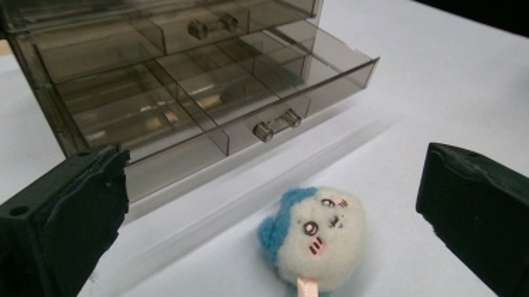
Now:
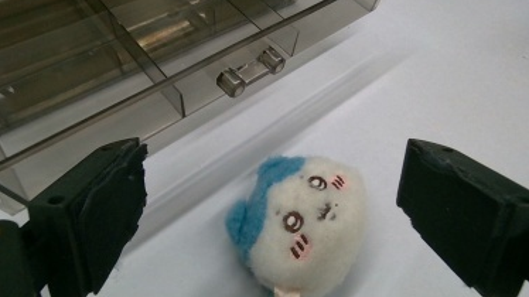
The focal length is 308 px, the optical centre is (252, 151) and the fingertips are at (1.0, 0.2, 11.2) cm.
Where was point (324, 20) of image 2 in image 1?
[329, 93]
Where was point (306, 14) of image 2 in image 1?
[315, 88]
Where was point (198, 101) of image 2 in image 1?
[239, 144]
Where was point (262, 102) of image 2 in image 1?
[282, 153]
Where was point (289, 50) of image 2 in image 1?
[303, 113]
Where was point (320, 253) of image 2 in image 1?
[332, 251]
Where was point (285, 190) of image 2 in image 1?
[303, 206]
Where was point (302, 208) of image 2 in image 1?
[317, 219]
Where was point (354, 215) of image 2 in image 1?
[356, 224]
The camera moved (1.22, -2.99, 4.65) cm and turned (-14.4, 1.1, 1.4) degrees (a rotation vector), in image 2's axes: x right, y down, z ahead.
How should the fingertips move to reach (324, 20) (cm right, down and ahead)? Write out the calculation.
In image 1: (329, 93)
Lens distortion: small
With the camera's turn undone = (329, 93) rotated by (14.4, -1.1, -1.4) degrees = (326, 5)
Disparity in y = 5 − 20 = -15 px
Pixels from centre = 5 − 151 = -146 px
Depth = (focal length × move down − pixels from centre × move ahead) / disparity = (308 × (-2.99) − (-146) × 4.65) / (-15) = (-920.92 − (-678.9)) / (-15) = -242.02 / (-15) = 16.1 cm
Right of the camera = (x − centre x) × depth / focal length = (324 − 252) × 16.1 / 308 = 3.8 cm
Down from the camera = (y − centre y) × depth / focal length = (20 − 151) × 16.1 / 308 = -6.8 cm
From the fingertips = (right, down, depth) − fingertips = (3.8, -6.8, 16.1) − (1.0, 0.2, 11.2) = (2.8, -7.0, 4.9) cm
Between the fingers? no
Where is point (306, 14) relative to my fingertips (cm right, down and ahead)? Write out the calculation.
In image 1: (315, 88)
Lens distortion: small
With the camera's turn undone = (315, 88) rotated by (14.4, -1.1, -1.4) degrees = (312, 0)
Disparity in y = 0 − 14 = -14 px
Pixels from centre = 0 − 151 = -151 px
Depth = (focal length × move down − pixels from centre × move ahead) / disparity = (308 × (-2.99) − (-151) × 4.65) / (-14) = (-920.92 − (-702.15)) / (-14) = -218.77 / (-14) = 15.6 cm
Right of the camera = (x − centre x) × depth / focal length = (306 − 252) × 15.6 / 308 = 2.7 cm
Down from the camera = (y − centre y) × depth / focal length = (14 − 151) × 15.6 / 308 = -6.9 cm
From the fingertips = (right, down, depth) − fingertips = (2.7, -6.9, 15.6) − (1.0, 0.2, 11.2) = (1.7, -7.1, 4.4) cm
Between the fingers? no
